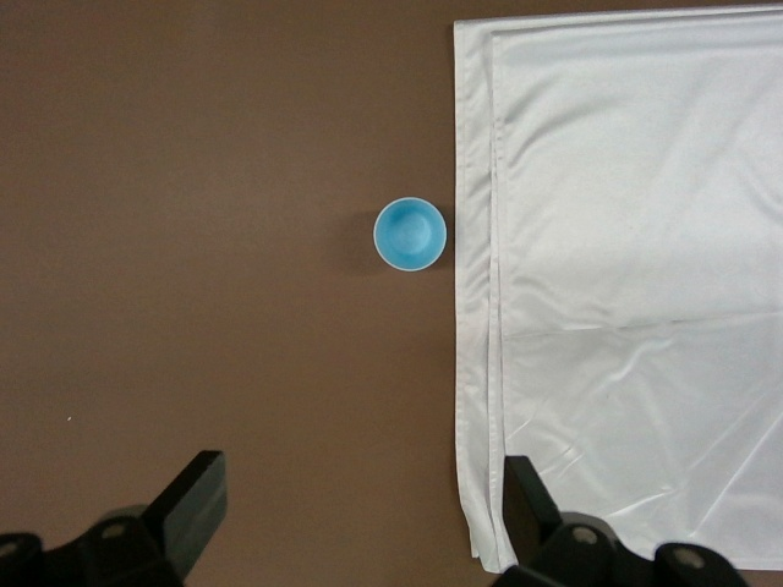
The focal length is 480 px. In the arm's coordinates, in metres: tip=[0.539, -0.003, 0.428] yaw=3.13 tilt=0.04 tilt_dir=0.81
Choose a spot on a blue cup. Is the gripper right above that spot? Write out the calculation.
Blue cup: pixel (409, 235)
Spot straight below the gripper: (397, 307)
Error right in the picture ≈ 0.017 m
Error up in the picture ≈ 0.089 m
Picture right, in the arm's axes = (cos(yaw), sin(yaw)) = (cos(3.13), sin(3.13)) = (-1.000, 0.012)
Picture up, in the arm's axes = (-sin(yaw), cos(yaw)) = (-0.012, -1.000)
Move = error right * picture right + error up * picture up = 0.017 * (-1.000, 0.012) + 0.089 * (-0.012, -1.000) = (-0.018, -0.089) m
Target = tip + move = (0.539, -0.003) + (-0.018, -0.089) = (0.521, -0.092) m
Length of the move = sqrt((-0.018)^2 + (-0.089)^2) = 0.091 m
Lined up (within 0.02 m)? 0.091 >= 0.02, so no
